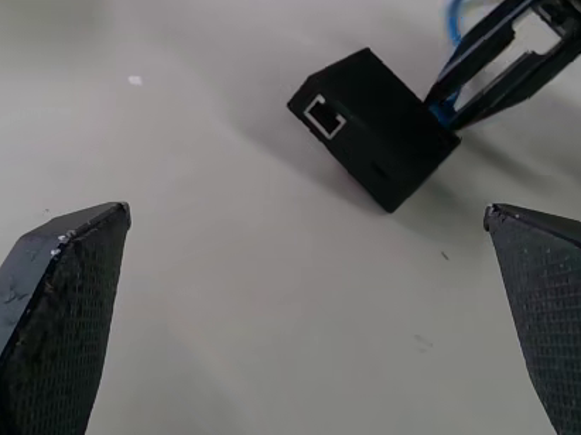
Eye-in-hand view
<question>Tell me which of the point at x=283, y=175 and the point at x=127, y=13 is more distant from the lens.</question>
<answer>point at x=127, y=13</answer>
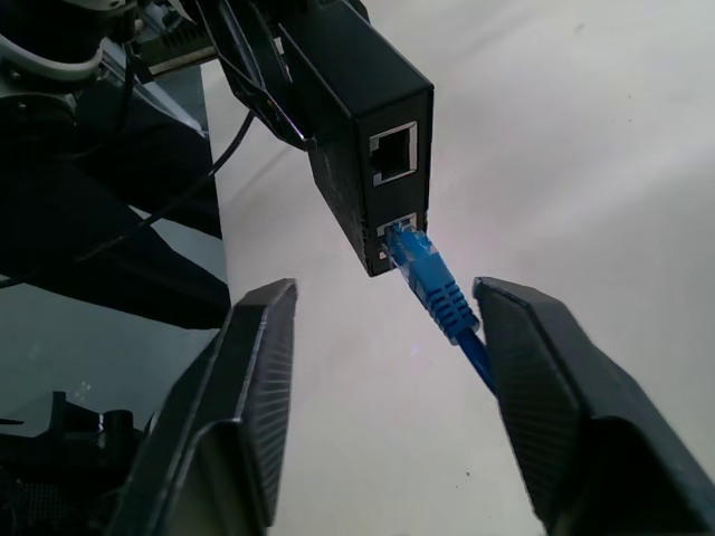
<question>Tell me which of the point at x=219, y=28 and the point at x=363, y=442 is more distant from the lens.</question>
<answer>point at x=363, y=442</answer>
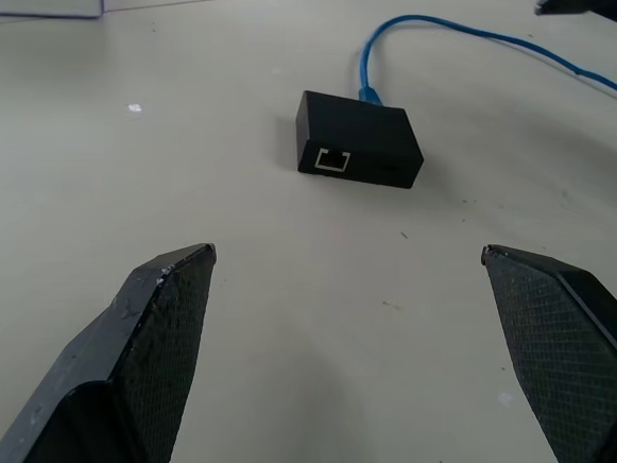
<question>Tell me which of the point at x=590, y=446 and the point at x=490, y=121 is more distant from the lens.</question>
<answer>point at x=490, y=121</answer>
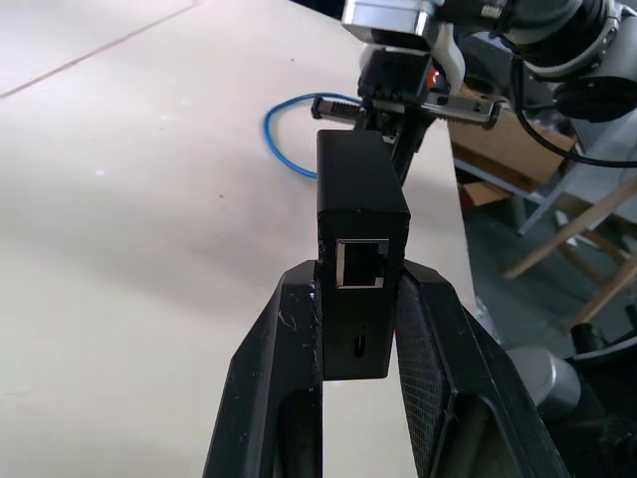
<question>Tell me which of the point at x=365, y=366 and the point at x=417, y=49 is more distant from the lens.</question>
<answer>point at x=417, y=49</answer>
